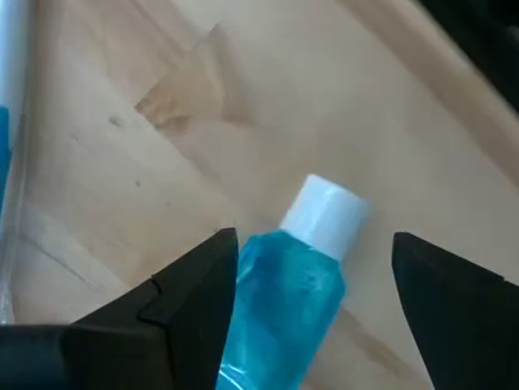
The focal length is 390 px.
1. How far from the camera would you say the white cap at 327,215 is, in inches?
Looks like 5.0 inches.
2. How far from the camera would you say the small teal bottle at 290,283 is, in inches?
Looks like 4.7 inches.
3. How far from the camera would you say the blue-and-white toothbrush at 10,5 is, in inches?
Looks like 4.2 inches.
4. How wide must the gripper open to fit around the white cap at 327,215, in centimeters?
2.4 centimeters
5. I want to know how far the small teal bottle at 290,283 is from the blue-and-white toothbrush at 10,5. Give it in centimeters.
Close to 11.4 centimeters.
